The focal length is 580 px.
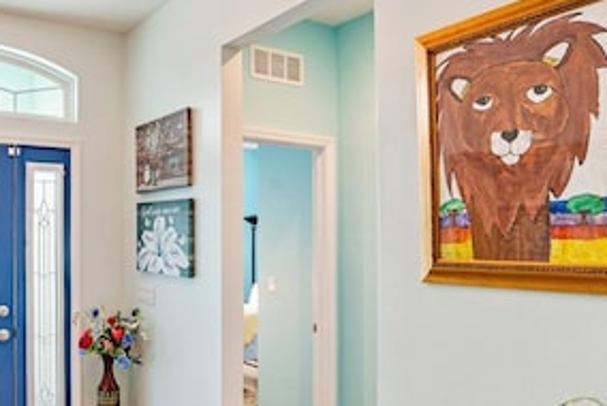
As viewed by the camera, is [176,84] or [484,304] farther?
[176,84]

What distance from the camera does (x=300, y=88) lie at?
3.87 m

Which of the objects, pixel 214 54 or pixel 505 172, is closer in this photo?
pixel 505 172

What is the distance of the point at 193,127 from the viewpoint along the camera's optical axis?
3064 mm

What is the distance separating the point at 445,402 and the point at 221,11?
2.04 metres

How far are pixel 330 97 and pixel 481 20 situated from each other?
2.20 meters

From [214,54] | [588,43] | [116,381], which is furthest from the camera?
[116,381]

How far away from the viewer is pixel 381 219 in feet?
6.97

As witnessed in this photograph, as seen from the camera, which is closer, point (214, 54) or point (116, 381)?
point (214, 54)

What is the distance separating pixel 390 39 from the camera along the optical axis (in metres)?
2.14

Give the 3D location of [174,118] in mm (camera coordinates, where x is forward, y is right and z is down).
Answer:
(3167, -721, -462)

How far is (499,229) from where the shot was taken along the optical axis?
1.77 meters

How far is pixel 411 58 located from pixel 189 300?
65.6 inches

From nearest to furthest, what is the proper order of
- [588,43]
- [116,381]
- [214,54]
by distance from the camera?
1. [588,43]
2. [214,54]
3. [116,381]

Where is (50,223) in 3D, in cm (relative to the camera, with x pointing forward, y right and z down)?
(342, -159, 12)

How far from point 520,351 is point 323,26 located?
282 centimetres

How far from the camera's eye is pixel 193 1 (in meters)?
3.14

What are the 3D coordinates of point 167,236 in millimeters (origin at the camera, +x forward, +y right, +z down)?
(3177, -765, 184)

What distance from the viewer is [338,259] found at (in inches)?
156

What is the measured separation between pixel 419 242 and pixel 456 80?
50cm

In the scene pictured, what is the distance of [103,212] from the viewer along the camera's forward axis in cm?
363

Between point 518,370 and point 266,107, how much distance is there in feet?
7.78

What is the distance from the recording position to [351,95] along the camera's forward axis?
3967 millimetres
